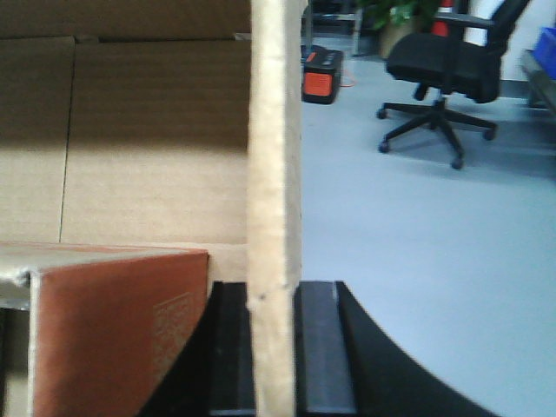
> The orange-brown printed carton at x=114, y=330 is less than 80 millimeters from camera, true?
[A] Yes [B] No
[B] No
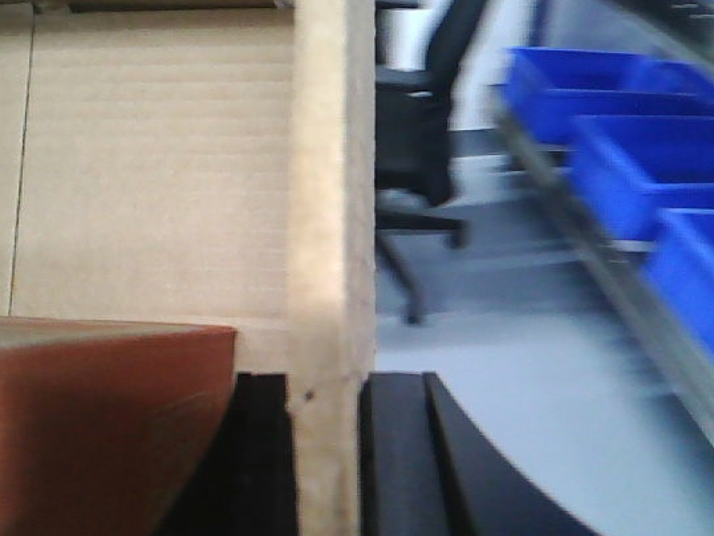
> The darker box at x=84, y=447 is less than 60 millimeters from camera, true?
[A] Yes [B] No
[B] No
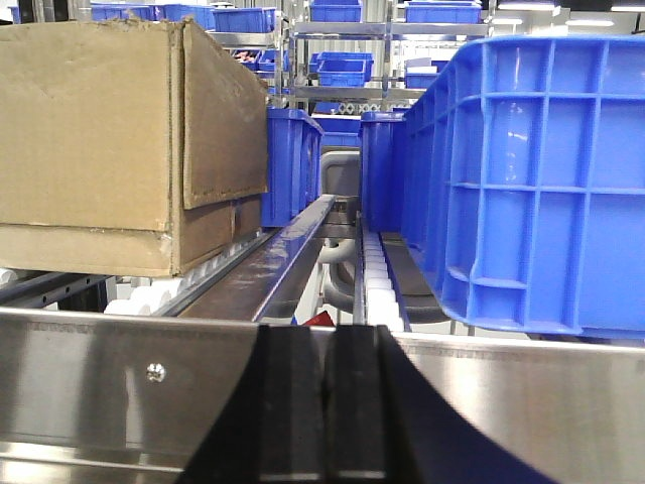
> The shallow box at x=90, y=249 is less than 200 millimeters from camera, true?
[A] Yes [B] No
[B] No
